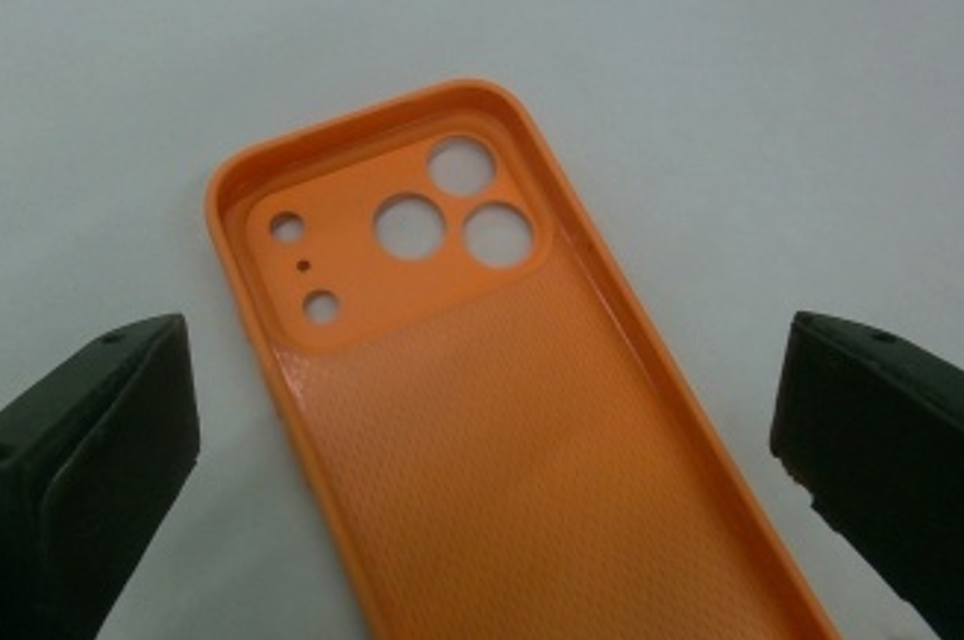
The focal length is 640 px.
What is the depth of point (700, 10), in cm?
18.3
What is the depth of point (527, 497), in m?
0.13
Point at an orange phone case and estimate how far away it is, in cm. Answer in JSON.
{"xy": [501, 388], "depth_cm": 13.6}
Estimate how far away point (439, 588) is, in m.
0.12
